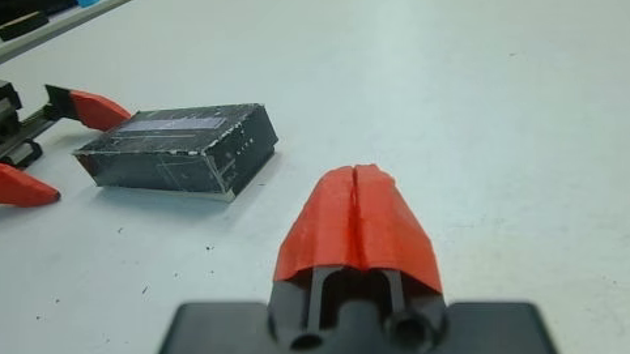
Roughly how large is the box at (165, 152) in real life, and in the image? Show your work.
Actual size ≈ 12.4 cm
Edges: (73, 152), (272, 152)
Size in the image = 272 - 73 = 199 px
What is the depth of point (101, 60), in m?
0.47
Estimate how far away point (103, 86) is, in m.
0.40
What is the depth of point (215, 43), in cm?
41.9
